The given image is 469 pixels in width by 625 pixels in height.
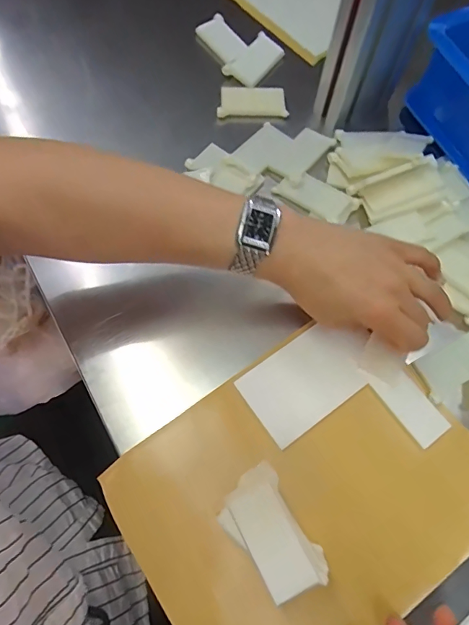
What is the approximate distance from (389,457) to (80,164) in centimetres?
32.2

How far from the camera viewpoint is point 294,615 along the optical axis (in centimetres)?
31.8

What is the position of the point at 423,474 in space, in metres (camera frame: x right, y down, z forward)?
(0.152, 0.131, 0.342)

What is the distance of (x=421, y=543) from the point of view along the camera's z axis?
32.3 centimetres

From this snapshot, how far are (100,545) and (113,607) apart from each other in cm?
4.8

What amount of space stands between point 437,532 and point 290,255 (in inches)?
9.39

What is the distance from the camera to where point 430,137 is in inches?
17.08

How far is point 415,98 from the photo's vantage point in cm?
46.4

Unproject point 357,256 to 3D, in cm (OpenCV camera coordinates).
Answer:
(8.7, -3.9, 29.9)

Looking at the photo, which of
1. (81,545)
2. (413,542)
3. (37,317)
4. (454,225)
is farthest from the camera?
(37,317)

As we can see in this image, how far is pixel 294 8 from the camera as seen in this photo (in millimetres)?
645

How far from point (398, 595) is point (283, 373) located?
180mm

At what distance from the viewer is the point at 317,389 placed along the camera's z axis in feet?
1.176

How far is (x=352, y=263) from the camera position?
29.9 cm

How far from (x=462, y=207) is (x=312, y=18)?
46.3 cm

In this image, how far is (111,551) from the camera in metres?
0.382

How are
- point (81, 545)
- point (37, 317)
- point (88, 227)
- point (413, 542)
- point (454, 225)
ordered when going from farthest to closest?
point (37, 317)
point (454, 225)
point (81, 545)
point (413, 542)
point (88, 227)

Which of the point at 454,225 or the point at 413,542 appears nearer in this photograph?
the point at 413,542

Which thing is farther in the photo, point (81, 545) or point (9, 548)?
point (81, 545)

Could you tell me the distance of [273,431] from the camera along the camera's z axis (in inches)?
13.58

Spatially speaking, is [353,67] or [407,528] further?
[353,67]

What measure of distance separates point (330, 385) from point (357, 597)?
0.156 metres

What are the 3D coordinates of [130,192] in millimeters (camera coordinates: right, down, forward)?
(-67, -78, 275)
